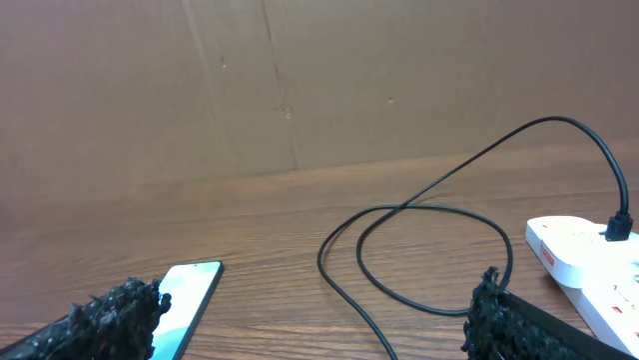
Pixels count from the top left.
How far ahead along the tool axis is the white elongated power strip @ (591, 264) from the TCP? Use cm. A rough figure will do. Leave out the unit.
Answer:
13
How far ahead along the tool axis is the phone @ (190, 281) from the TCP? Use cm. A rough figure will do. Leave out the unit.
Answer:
23
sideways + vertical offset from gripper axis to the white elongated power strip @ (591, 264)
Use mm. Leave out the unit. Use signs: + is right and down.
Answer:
+219, +98
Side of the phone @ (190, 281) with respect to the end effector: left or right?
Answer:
left
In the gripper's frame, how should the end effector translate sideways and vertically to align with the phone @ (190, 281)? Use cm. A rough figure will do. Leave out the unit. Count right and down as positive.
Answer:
-16, +21
